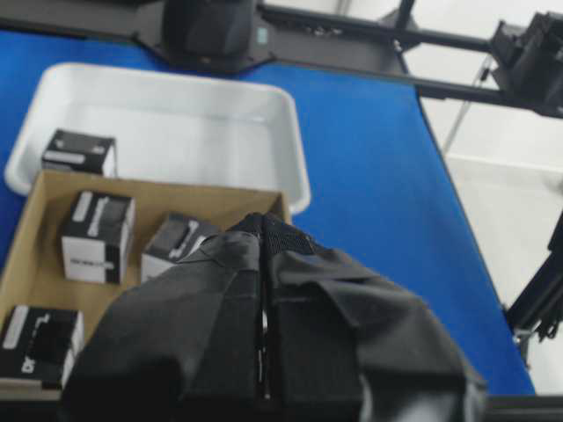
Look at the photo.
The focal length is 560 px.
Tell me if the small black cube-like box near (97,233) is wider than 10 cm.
No
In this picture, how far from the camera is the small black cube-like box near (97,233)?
44.9 cm
